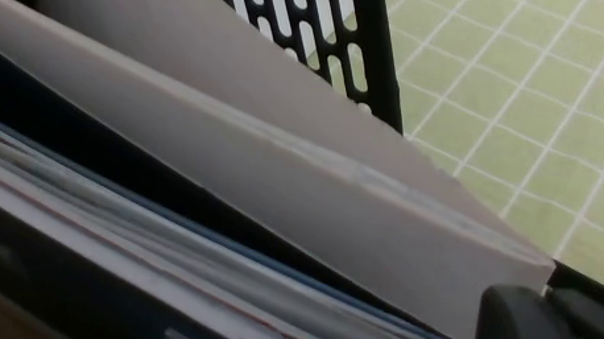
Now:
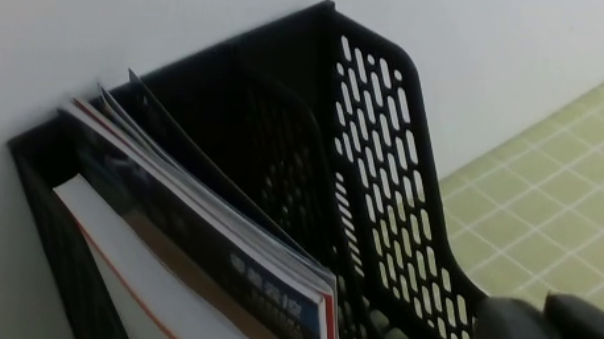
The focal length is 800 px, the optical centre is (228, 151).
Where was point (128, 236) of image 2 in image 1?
out of view
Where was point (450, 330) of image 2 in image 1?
hidden
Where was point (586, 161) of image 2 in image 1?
[472, 1]
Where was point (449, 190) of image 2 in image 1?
hidden
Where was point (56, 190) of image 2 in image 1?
out of view
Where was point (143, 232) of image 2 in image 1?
out of view
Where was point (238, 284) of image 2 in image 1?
out of view
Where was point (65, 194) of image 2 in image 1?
out of view
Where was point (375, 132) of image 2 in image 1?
out of view
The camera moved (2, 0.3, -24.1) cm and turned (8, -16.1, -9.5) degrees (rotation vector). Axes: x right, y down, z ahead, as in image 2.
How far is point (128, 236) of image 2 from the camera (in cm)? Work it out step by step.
Same point in image 1: out of view, so can't triangulate
Depth by eye ≈ 40.4 cm
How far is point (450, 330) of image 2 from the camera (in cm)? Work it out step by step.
Same point in image 1: hidden, so can't triangulate
Depth by eye ≈ 61.7 cm
